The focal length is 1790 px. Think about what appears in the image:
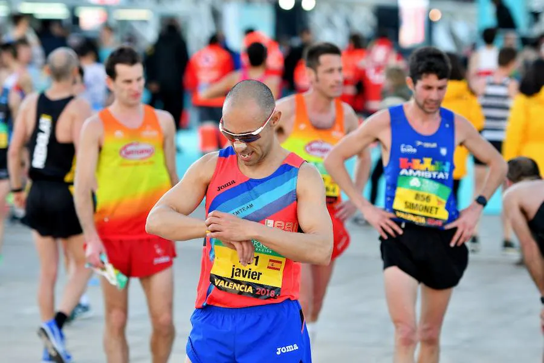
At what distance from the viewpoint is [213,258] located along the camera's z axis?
24.1 feet

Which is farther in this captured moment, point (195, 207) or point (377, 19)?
point (377, 19)

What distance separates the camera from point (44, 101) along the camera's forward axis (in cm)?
1284

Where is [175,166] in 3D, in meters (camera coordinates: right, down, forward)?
(-0.61, -0.10, 11.34)

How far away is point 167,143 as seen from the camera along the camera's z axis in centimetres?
1116

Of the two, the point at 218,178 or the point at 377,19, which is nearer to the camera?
the point at 218,178

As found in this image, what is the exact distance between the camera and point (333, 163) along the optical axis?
35.1 ft

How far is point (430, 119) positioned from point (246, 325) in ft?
11.3

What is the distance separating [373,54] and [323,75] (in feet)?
68.0

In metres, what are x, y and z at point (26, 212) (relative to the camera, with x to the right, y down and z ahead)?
(-1.77, 0.23, 12.97)

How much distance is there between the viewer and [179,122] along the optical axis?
34906 mm

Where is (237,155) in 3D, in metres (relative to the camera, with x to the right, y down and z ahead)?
(-0.14, -0.10, 7.23)

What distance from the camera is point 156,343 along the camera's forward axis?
10.7 metres

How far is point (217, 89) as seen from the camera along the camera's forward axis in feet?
69.4

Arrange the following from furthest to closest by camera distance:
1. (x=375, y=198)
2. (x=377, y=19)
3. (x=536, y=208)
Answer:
(x=377, y=19) > (x=375, y=198) > (x=536, y=208)

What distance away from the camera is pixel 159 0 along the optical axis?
4472cm

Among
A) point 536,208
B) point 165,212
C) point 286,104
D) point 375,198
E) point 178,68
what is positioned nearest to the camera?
point 165,212

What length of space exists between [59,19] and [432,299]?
29.3 m

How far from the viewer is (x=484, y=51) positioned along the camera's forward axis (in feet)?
81.9

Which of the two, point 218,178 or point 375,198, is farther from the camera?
point 375,198

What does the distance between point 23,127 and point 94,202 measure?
3.75ft

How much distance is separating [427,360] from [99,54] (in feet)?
76.0

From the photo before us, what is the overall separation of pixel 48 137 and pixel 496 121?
8.26 m
